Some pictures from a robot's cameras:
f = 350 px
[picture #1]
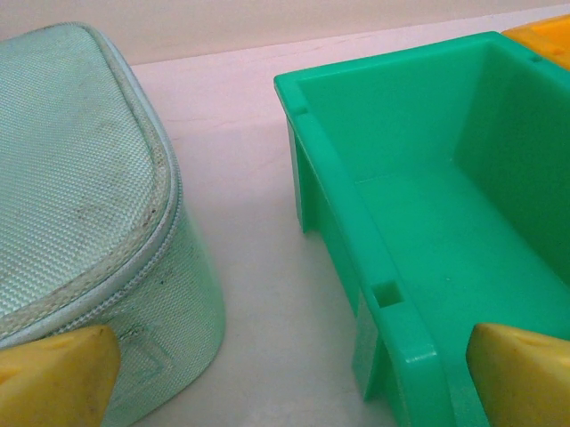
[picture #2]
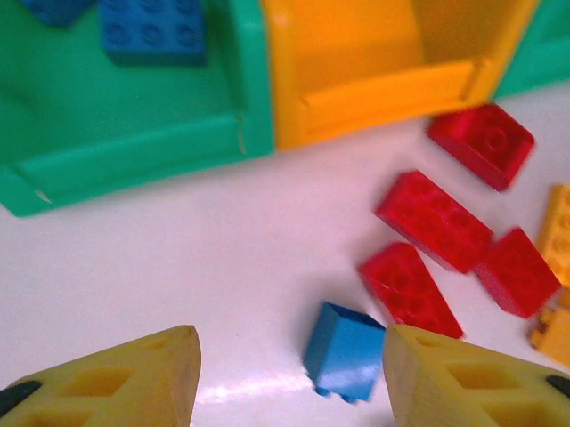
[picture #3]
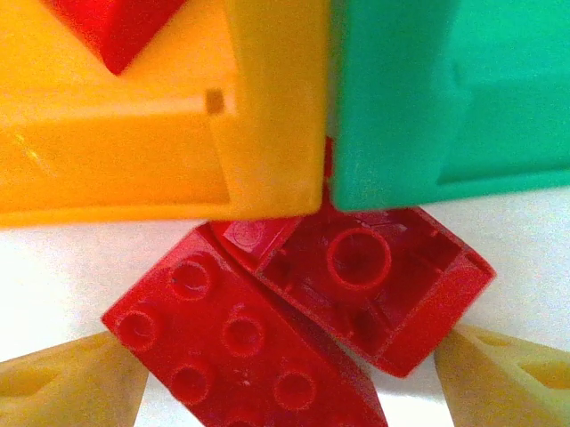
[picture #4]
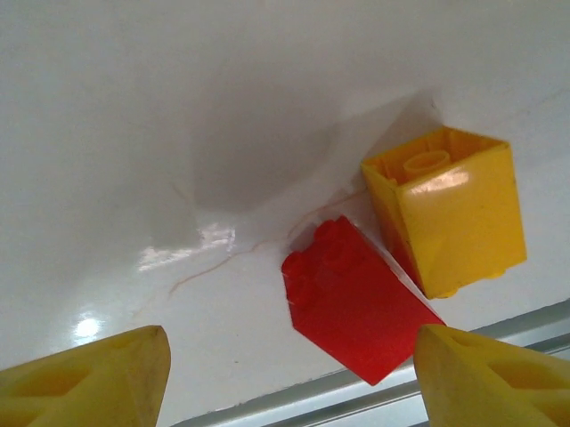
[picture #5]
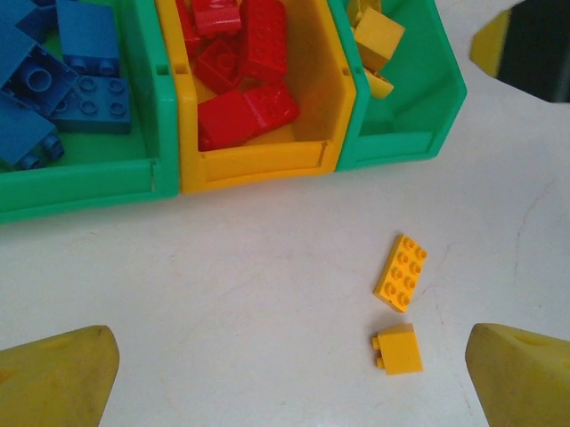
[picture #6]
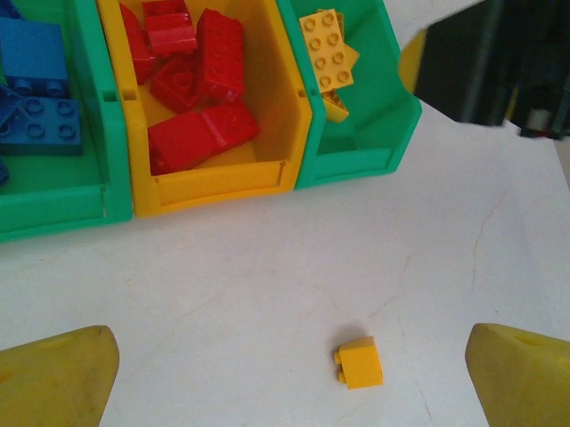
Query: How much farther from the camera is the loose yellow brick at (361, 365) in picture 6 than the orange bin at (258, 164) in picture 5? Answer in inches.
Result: 1.7 inches
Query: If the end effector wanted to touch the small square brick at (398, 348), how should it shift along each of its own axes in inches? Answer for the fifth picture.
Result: Right: 3.4 inches, down: 5.7 inches, forward: 5.3 inches
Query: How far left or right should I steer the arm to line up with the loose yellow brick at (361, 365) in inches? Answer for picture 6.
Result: Right: 2.3 inches
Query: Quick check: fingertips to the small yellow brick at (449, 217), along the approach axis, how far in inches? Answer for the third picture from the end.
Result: 0.6 inches
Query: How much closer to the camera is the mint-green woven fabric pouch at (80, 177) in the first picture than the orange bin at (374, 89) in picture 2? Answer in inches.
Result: 2.1 inches
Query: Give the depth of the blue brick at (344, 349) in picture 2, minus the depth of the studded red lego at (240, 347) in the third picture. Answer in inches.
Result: 4.1 inches
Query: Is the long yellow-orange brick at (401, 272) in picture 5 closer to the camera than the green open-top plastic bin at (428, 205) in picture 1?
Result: Nope
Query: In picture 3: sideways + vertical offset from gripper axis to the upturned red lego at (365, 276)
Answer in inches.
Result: Right: 0.6 inches, up: 1.1 inches
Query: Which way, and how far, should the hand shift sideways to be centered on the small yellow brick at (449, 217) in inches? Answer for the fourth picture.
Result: Right: 1.7 inches
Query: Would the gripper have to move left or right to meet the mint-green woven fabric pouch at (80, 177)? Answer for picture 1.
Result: Left
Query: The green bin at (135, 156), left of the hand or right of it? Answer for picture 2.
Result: Left
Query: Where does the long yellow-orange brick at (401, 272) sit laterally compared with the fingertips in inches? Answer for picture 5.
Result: Right: 3.9 inches
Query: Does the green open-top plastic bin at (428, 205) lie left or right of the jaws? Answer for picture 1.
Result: Right
